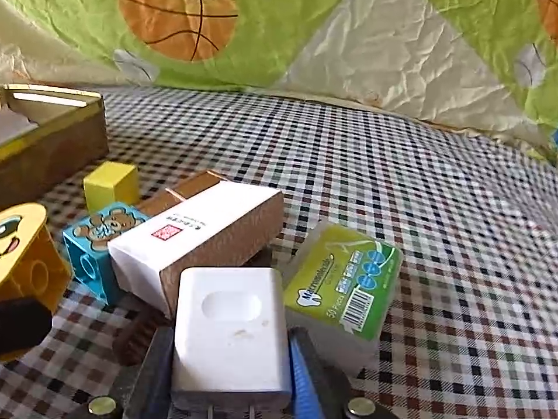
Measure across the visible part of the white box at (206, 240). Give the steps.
Physical span ≈ 8.9 cm
Opposite edges: (122, 289), (282, 198)
Span in pixels = √((282 - 122)² + (289 - 198)²) = 184 px
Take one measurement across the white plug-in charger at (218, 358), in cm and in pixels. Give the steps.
Physical span ≈ 3.5 cm
Opposite edges: (174, 358), (288, 358)
Span in pixels = 288 - 174 = 114 px
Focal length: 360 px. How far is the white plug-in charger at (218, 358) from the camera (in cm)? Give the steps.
Depth = focal length · physical span / span in pixels = 360 · 3.5 / 114 = 11.1 cm
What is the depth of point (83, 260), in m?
0.169
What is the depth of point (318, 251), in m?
0.173
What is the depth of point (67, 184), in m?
0.263
